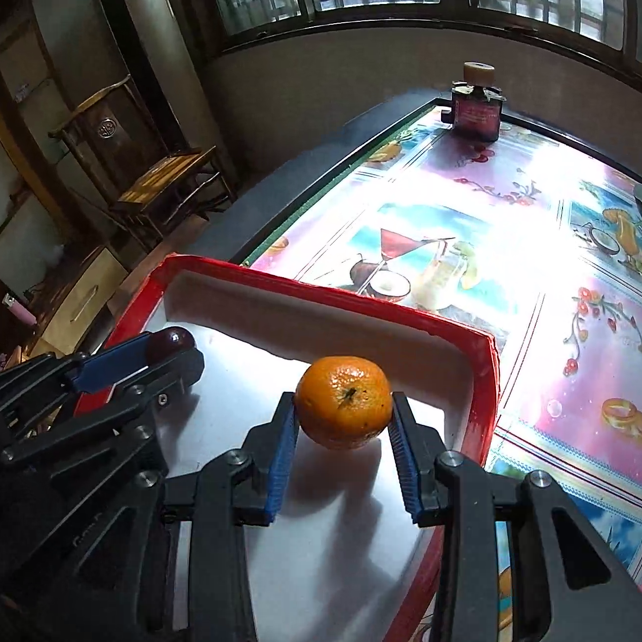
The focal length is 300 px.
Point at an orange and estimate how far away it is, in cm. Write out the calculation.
Location: (343, 395)
Opposite edges: (295, 402), (391, 402)
Apparent size = 391 - 295 = 96 px
True size ~ 3.6 cm
Depth = focal length * true size / apparent size = 300 * 3.6 / 96 = 11.2 cm
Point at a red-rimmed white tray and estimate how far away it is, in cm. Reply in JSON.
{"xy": [343, 567], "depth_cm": 10.6}
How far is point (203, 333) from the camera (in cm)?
17.5
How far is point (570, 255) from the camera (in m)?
0.174
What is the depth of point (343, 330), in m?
0.157
